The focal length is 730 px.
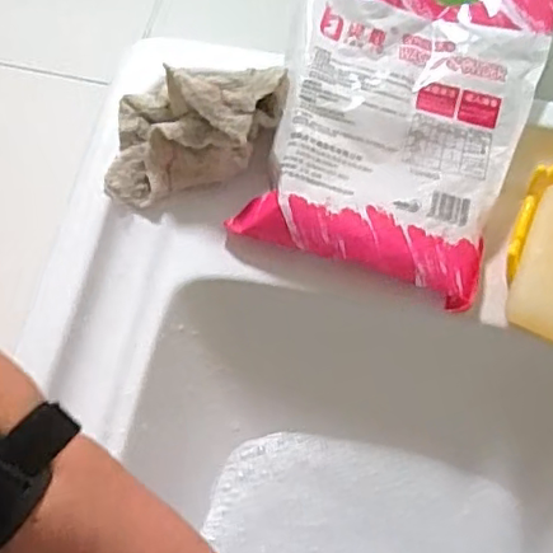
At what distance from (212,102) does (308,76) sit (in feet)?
0.24

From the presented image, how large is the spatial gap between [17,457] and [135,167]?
23.9 centimetres

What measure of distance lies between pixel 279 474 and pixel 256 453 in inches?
0.88

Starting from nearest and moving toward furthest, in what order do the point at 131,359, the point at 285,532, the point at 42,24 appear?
the point at 131,359
the point at 285,532
the point at 42,24

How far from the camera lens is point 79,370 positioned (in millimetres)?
440

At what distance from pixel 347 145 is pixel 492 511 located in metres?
0.27

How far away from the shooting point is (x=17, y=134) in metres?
1.78

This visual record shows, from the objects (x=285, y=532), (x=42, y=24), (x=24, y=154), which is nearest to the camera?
(x=285, y=532)

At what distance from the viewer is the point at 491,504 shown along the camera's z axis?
50.6cm

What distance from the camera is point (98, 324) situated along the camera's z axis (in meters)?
0.46

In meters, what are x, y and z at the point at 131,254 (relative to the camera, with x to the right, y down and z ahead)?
(-0.095, -0.014, 0.477)

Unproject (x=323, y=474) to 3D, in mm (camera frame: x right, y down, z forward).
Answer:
(34, 142, 519)

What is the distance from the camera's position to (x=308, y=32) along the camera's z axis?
502 millimetres

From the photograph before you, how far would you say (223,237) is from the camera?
1.616 ft

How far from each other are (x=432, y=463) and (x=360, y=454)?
5.2 centimetres

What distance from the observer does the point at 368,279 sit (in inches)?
18.92

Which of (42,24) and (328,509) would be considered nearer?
(328,509)

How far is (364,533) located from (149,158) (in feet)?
0.97

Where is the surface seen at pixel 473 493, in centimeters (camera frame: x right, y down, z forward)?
(13.9, 15.4, 51.0)

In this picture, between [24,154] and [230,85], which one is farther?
[24,154]

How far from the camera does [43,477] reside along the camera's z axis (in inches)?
11.68

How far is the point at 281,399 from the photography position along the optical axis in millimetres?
527
